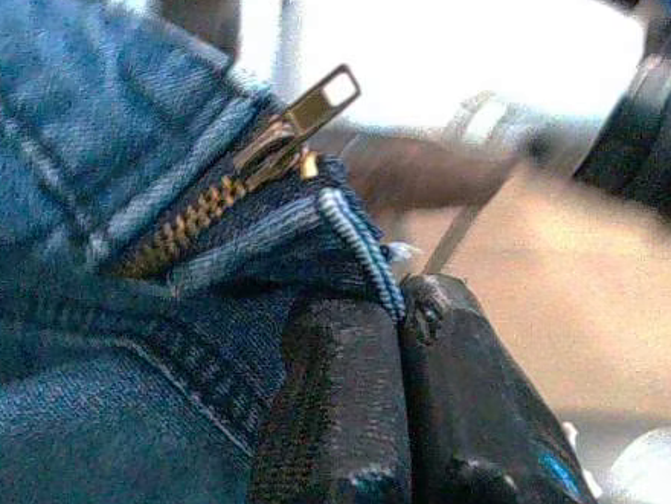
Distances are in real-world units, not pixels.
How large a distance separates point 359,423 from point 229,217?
0.042 m

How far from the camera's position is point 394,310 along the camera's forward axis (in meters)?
0.081

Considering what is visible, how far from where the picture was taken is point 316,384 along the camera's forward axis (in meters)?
0.066

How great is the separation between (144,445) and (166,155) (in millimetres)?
52

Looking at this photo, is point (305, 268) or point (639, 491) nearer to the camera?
point (305, 268)

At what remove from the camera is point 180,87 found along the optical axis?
0.315ft

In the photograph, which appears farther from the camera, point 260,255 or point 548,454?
point 260,255

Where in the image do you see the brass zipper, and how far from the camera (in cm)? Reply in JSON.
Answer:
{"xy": [247, 174], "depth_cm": 9.1}

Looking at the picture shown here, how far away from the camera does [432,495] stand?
0.061 m

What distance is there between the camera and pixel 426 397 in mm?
68

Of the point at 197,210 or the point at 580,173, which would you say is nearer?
the point at 197,210

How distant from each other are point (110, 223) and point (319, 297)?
0.123 feet

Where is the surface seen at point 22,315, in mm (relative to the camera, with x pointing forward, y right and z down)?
(116, -59, 12)

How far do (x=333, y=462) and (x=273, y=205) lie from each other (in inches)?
1.60

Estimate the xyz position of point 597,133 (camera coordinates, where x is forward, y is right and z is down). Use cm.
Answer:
(18.8, 7.9, -3.6)

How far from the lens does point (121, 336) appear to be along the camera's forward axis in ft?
0.372

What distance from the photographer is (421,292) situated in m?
0.082

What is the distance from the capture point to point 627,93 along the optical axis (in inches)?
7.20
